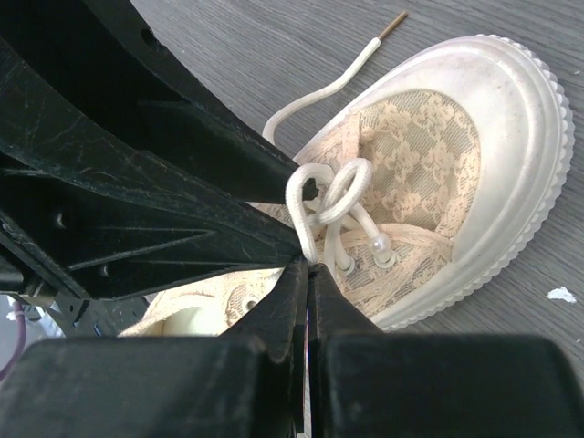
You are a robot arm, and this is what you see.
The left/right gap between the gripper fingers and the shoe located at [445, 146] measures 0.053 m to the right.
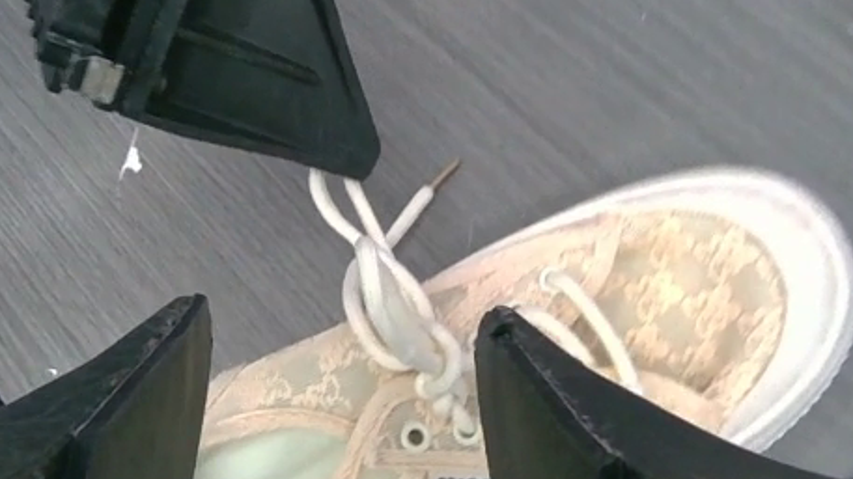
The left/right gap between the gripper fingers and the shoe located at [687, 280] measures 0.107 m to the right.
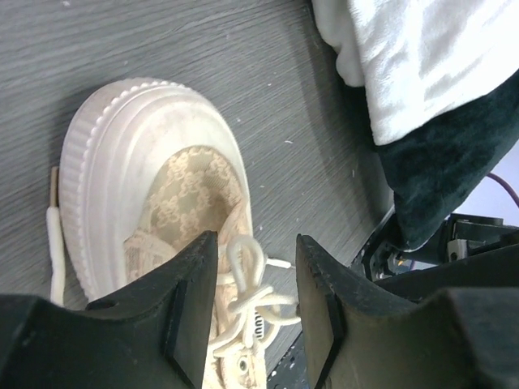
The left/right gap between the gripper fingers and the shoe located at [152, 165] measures 0.042 m to the left.
